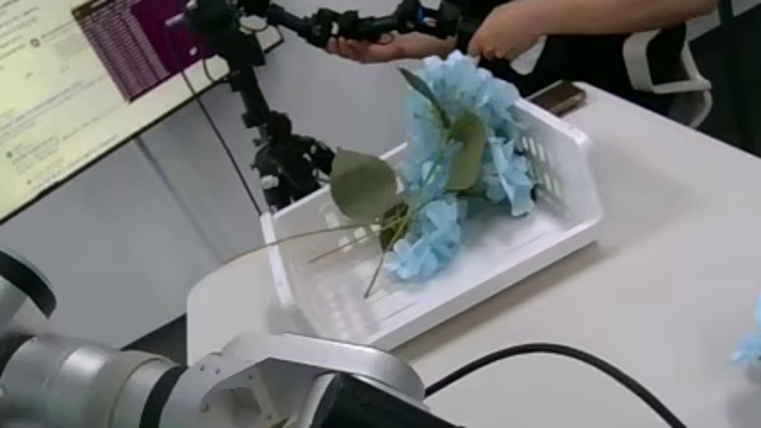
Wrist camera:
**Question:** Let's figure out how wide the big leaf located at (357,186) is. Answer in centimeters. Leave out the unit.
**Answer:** 8.7

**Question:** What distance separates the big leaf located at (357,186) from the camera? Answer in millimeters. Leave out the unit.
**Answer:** 929

